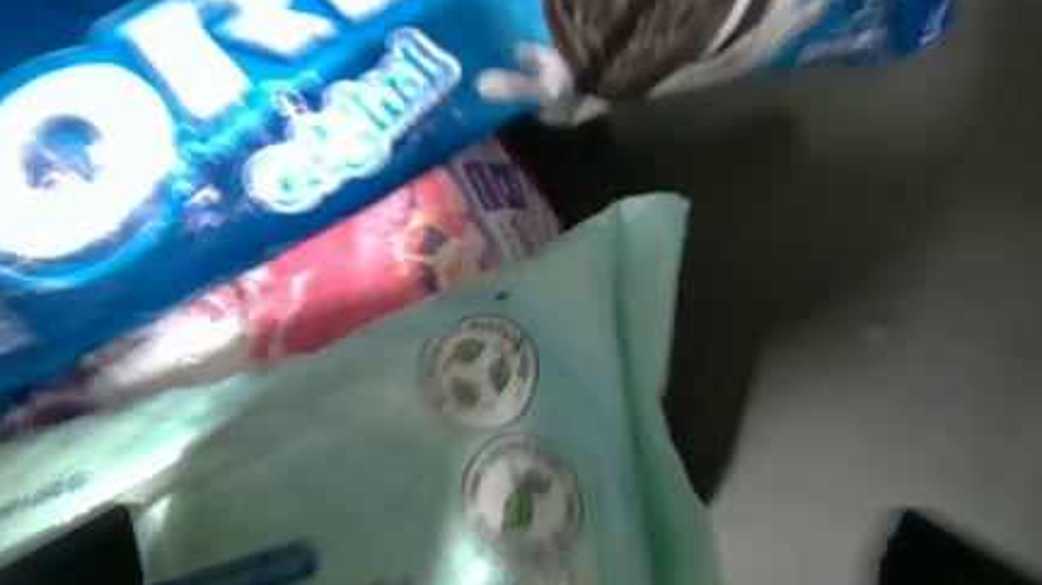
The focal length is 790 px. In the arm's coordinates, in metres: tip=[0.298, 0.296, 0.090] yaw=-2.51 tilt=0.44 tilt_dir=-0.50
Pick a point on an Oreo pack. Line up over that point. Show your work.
Oreo pack: at (95, 129)
Going straight down, the gripper lands at: (499, 549)
Gap right in the image: about -0.054 m
Gap up in the image: about 0.052 m
Image right, in the arm's axes = (cos(yaw), sin(yaw)) = (cos(-2.51), sin(-2.51)) = (-0.807, -0.590)
Image up, in the arm's axes = (-sin(yaw), cos(yaw)) = (0.590, -0.807)
Move = gap right * image right + gap up * image up = -0.054 * (-0.807, -0.590) + 0.052 * (0.590, -0.807) = (0.074, -0.010) m
Goal = tip + move = (0.298, 0.296) + (0.074, -0.010) = (0.372, 0.286) m
Length of the move = sqrt(0.074^2 + (-0.010)^2) = 0.075 m
Lined up to begin with (within 0.02 m)? 0.075 >= 0.02, so no
